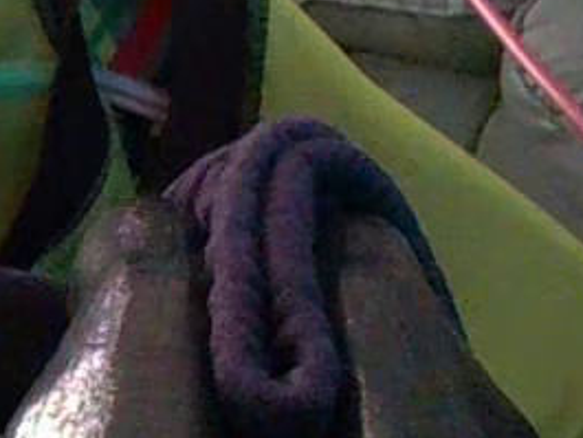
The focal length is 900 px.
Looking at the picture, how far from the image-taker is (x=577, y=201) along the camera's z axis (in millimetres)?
603

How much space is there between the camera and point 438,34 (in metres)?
0.685

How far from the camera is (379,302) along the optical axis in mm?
71

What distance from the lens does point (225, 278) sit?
6.9 cm

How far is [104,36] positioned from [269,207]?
0.153 m

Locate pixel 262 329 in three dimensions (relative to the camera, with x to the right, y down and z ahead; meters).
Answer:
(-0.002, 0.008, 0.067)

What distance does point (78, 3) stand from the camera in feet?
0.682

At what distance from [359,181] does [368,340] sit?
2.1 centimetres

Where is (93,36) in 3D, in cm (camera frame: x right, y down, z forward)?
(-4.9, -4.5, 21.5)

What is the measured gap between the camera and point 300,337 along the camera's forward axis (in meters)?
0.066

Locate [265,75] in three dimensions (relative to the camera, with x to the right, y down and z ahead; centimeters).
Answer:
(-0.7, -3.4, 21.0)

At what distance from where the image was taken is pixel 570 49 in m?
0.599

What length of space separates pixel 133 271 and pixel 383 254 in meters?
0.021

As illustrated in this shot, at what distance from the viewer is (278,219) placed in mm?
75

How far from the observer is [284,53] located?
21.0cm
